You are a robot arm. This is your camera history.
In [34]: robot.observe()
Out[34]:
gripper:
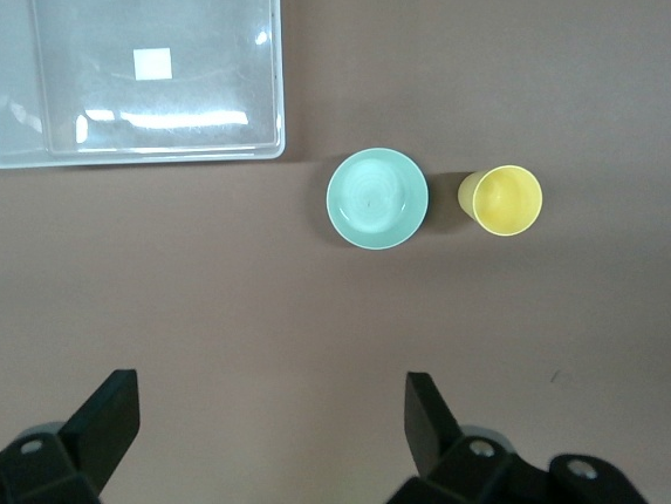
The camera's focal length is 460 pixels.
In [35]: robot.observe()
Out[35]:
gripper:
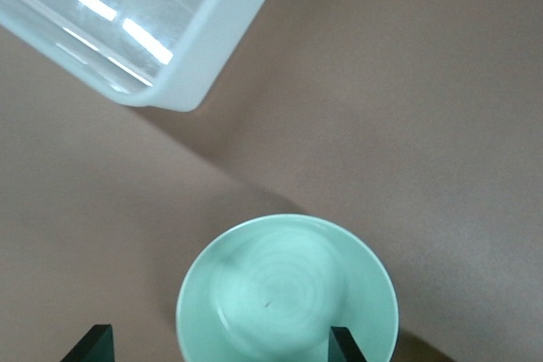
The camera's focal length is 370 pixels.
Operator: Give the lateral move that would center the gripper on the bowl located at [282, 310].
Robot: 0.036 m right or so.
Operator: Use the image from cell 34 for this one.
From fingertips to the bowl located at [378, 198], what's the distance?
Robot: About 0.440 m from the bowl located at [378, 198].
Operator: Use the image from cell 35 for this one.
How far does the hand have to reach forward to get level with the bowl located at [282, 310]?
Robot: 0.078 m or so.
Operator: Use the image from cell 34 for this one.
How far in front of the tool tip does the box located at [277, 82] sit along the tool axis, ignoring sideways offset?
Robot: 0.329 m ahead.
